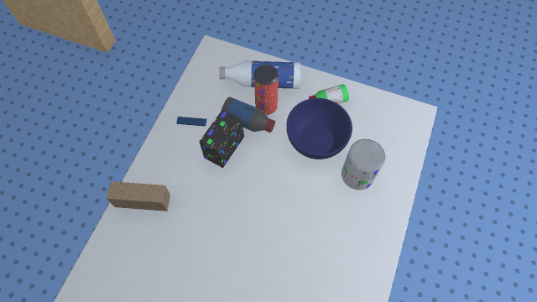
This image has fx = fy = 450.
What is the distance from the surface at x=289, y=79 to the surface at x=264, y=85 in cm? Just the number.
11.7
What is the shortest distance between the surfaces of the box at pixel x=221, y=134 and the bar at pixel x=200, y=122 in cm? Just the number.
4.3
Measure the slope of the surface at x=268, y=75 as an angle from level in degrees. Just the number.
0
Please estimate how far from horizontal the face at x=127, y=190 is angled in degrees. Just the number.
0
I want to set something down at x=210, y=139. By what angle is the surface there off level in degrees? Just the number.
0
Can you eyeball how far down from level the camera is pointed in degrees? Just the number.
64
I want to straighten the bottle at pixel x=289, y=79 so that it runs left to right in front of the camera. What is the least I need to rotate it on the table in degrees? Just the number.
3
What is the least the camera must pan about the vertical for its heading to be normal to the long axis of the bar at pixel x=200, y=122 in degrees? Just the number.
5
